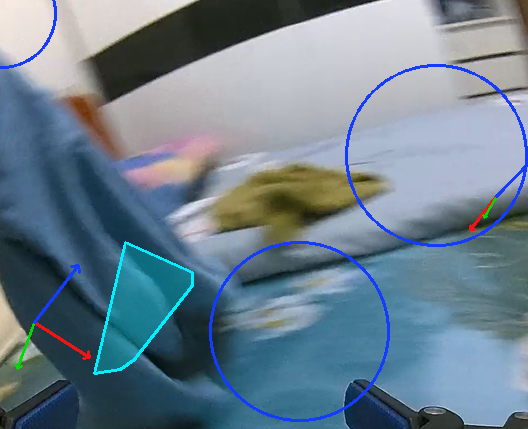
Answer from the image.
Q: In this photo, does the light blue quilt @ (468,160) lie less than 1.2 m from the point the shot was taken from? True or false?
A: True.
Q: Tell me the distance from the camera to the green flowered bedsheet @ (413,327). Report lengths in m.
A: 0.37 m.
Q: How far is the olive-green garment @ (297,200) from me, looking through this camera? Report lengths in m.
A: 0.62 m.
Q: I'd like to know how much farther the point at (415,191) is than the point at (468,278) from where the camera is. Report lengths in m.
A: 0.21 m.
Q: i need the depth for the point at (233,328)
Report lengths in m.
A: 0.51 m.
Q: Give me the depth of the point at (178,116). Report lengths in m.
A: 2.01 m.
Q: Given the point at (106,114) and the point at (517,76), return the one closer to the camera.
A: The point at (517,76).
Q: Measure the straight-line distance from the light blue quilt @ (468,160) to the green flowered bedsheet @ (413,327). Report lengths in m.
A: 0.43 m.
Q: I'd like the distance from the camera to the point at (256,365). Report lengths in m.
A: 0.41 m.
